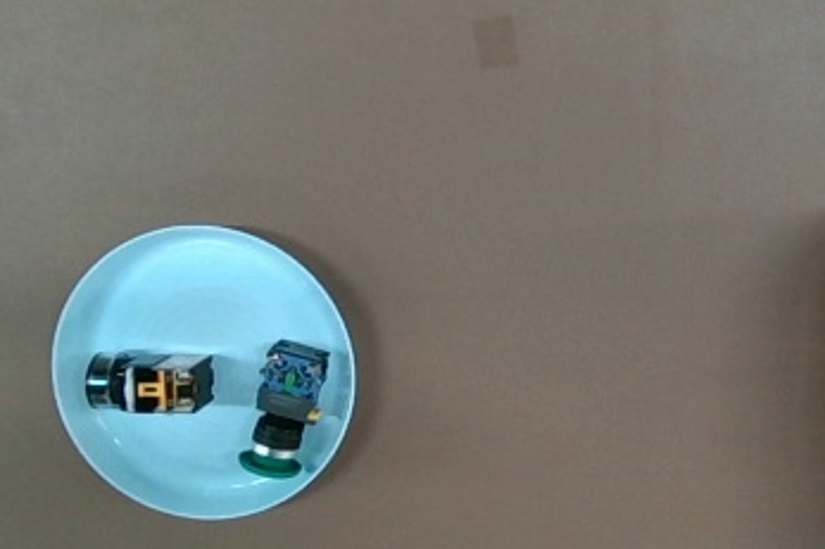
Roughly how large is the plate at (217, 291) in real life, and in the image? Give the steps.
Actual size ≈ 18.6 cm
Opposite edges: (53, 373), (355, 373)
Size in pixels = 355 - 53 = 302 px
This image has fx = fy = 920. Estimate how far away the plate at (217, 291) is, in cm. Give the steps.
Distance from the camera = focal length · actual size / size in pixels = 920 · 18.6 / 302 = 56.7 cm
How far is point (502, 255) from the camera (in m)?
0.57
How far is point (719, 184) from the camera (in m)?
0.56
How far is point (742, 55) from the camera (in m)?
0.55
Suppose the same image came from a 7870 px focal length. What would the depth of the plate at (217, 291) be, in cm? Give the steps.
Distance from the camera = focal length · actual size / size in pixels = 7870 · 18.6 / 302 = 484.7 cm
